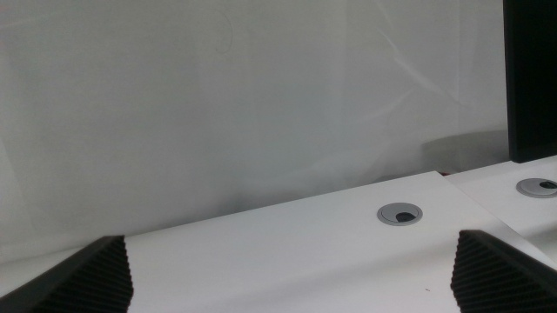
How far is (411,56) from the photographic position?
2.011 feet

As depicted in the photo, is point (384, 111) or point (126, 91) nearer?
point (126, 91)

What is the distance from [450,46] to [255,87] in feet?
1.04

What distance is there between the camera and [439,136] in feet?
2.20

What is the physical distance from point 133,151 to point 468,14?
1.799ft

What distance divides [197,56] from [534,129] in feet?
1.36

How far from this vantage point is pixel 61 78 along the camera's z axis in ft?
1.69

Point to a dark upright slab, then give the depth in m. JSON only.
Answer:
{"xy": [531, 78], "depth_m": 0.396}

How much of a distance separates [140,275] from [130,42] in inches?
11.78

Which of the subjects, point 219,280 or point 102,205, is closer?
point 219,280

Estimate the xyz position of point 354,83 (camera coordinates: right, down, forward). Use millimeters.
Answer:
(126, -116, 604)

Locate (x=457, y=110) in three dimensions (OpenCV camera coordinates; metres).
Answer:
(0.310, -0.080, 0.663)

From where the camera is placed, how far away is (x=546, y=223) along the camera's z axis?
0.48 meters

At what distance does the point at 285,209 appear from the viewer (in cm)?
58.7

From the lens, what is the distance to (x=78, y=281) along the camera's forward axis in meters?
0.09

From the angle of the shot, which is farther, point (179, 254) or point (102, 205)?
point (102, 205)

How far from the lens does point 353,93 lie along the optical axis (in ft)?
2.00

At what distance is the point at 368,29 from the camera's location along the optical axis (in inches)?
22.89
